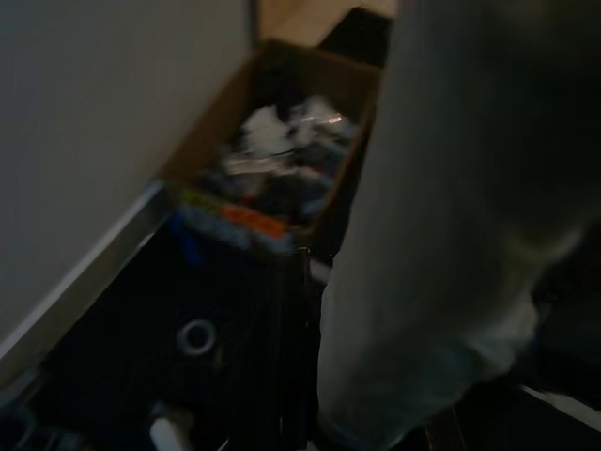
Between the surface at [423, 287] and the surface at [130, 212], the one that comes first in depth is the surface at [423, 287].
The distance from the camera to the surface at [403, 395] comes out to 6.1 cm.
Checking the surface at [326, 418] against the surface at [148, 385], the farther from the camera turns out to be the surface at [148, 385].
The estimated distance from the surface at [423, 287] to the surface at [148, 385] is 60.0 cm.
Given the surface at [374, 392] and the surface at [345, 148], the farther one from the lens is the surface at [345, 148].
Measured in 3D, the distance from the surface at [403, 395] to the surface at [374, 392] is 0.5 cm.
